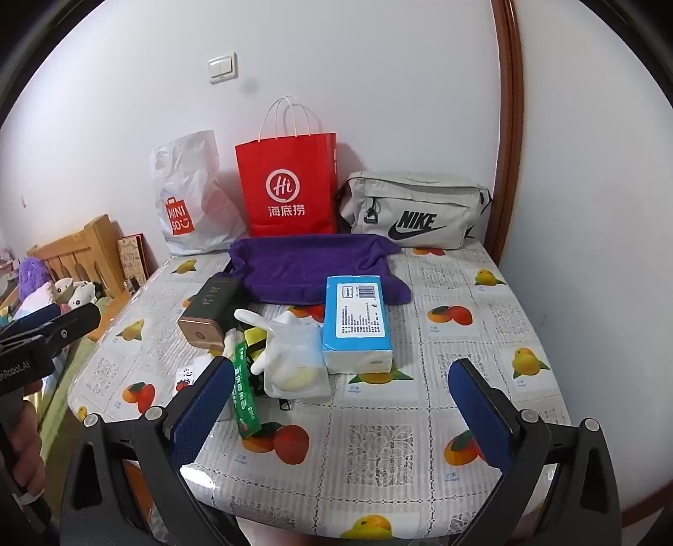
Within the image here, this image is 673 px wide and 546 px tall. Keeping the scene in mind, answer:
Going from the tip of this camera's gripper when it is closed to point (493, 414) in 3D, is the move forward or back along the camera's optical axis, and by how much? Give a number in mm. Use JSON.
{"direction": "back", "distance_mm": 64}

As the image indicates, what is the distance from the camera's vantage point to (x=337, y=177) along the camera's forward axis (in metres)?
0.641

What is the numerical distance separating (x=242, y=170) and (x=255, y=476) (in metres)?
0.631

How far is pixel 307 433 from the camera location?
0.911 feet

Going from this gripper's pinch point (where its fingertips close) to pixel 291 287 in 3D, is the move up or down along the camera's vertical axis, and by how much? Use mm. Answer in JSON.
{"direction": "up", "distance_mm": 34}

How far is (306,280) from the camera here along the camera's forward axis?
52.7 centimetres

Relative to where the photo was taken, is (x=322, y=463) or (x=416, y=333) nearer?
(x=322, y=463)

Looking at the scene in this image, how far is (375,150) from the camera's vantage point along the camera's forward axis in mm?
637

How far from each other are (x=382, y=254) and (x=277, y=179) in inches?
12.26

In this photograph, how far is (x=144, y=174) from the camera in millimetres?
658

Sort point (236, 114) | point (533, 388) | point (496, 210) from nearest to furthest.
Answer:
1. point (533, 388)
2. point (236, 114)
3. point (496, 210)

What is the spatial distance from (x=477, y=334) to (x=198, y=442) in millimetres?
430

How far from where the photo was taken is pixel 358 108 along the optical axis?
56.8 cm

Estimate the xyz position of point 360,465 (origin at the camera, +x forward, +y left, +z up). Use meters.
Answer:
(0.243, -0.021, -0.205)

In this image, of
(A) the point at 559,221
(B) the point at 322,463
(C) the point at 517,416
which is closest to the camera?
(C) the point at 517,416

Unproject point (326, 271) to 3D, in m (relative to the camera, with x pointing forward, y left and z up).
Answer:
(0.548, 0.034, 0.029)

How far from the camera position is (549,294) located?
1.589ft

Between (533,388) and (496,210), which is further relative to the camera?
(496,210)

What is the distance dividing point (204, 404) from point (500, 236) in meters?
0.857

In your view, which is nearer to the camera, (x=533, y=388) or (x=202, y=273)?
(x=533, y=388)

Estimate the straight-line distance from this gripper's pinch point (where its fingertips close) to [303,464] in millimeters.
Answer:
209

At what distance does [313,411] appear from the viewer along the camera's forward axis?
0.302 meters

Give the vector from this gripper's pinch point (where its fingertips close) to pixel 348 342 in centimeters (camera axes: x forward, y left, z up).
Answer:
(19.5, -0.7, -3.6)

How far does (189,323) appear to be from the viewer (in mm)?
355

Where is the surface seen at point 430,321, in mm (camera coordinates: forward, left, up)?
(424, -151, -61)

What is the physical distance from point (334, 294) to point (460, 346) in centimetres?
21.8

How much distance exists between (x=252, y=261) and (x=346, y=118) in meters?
0.450
